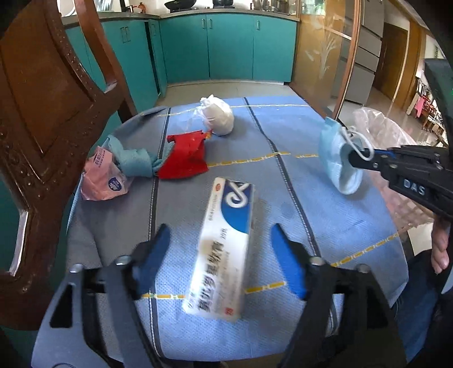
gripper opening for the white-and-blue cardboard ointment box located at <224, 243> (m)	0.042
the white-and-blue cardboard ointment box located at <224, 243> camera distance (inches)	5.5
